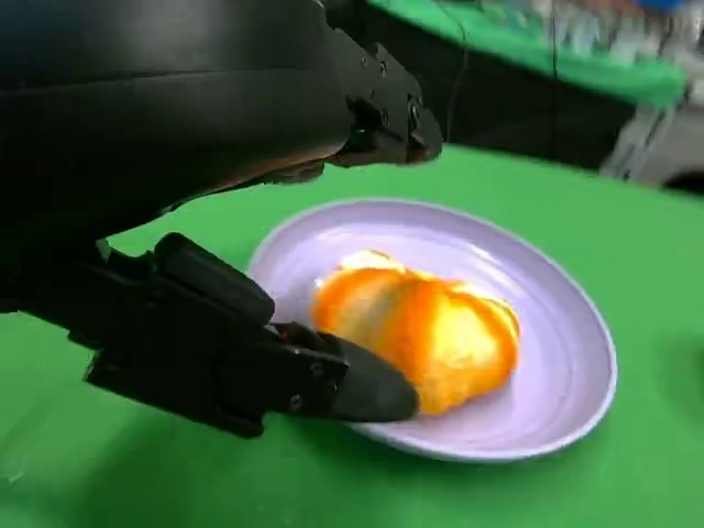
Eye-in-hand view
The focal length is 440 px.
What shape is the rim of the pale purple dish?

Round

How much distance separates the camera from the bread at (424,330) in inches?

roughly 7.2 inches

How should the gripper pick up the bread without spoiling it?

Gently, with a light squeeze

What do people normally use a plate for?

Serving or holding food

